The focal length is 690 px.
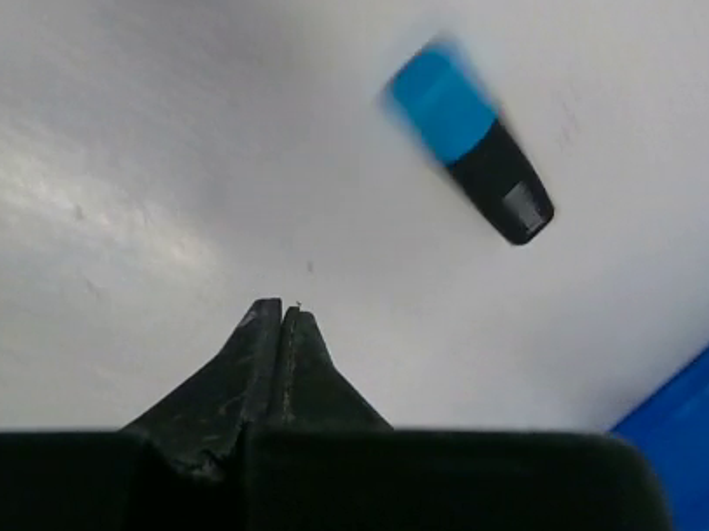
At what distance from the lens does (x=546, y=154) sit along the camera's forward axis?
27.6cm

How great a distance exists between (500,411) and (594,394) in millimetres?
83

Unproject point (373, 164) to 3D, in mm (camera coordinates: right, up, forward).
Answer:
(6, 35, 237)

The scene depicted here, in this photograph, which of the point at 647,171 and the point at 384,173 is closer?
the point at 384,173

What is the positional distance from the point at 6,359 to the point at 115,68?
10.6cm

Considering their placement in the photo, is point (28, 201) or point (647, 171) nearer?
point (28, 201)

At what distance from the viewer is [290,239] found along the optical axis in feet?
0.790

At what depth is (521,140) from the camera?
0.264m

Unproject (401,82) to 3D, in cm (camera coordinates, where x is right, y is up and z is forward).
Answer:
(1.5, 5.9, 21.9)

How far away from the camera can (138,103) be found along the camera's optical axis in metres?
0.182

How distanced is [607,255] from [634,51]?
11.7 cm

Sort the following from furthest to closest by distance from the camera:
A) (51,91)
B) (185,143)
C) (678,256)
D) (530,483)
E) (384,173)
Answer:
1. (678,256)
2. (384,173)
3. (185,143)
4. (51,91)
5. (530,483)

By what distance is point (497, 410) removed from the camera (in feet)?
1.320

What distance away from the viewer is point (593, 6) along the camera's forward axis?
0.237 meters

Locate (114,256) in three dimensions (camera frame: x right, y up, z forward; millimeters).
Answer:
(-75, 3, 210)

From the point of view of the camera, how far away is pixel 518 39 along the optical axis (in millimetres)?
231

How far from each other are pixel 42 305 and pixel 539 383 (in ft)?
0.948

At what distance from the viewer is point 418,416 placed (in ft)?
1.197

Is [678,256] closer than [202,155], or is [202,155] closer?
[202,155]

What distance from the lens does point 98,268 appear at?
8.26 inches

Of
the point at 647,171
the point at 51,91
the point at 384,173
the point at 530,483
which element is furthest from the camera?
the point at 647,171

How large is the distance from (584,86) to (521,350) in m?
0.157

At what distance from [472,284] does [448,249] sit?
3.1 centimetres
